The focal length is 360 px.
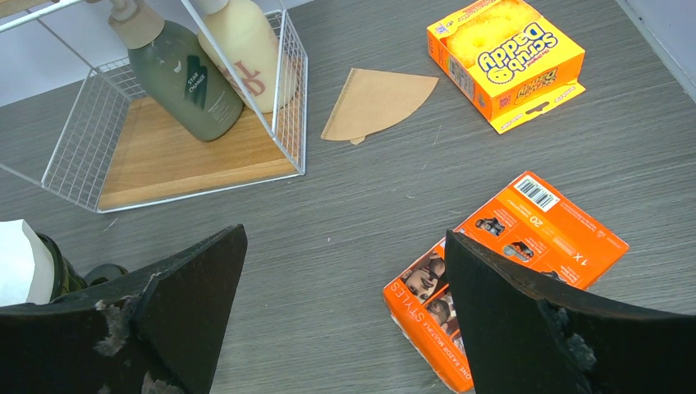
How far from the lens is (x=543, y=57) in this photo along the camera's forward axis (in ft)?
1.16

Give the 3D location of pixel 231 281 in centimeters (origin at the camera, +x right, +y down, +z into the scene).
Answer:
(-4.6, 3.2, 13.7)

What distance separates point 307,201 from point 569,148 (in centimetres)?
27.6

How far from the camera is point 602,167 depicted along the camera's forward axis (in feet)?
1.09

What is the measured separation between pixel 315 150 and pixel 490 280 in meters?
0.35

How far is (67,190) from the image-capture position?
0.51 metres

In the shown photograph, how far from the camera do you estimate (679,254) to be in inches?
11.25

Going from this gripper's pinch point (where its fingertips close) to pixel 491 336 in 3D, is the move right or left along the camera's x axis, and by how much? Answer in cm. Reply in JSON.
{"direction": "right", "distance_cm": 4.4}

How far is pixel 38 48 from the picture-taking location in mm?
614

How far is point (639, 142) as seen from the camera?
33.3cm

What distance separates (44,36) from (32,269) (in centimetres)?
61.0

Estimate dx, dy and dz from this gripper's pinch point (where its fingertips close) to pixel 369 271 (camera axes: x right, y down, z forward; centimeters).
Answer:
(2.3, 5.5, 19.9)

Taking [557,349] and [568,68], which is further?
[568,68]

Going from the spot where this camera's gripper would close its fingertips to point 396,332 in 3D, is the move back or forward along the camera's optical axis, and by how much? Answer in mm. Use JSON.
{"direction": "forward", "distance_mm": 168}

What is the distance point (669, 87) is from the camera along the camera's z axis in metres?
0.35

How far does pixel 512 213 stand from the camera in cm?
31.1

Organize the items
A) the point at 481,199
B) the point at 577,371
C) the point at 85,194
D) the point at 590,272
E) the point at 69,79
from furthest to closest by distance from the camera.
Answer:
the point at 69,79 > the point at 85,194 > the point at 481,199 > the point at 590,272 > the point at 577,371

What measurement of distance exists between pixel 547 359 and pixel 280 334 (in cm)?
30.8

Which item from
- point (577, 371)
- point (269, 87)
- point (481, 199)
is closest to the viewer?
point (577, 371)

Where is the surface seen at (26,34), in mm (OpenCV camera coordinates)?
(-544, -275, 593)

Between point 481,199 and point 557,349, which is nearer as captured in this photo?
point 557,349

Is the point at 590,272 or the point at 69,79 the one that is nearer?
the point at 590,272

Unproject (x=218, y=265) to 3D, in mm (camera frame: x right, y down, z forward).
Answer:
(-45, 23, 122)

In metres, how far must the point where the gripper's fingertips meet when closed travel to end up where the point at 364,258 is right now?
0.21

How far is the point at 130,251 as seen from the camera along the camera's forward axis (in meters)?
0.44

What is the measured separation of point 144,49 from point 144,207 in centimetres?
20.6

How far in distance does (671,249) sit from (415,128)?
254 millimetres
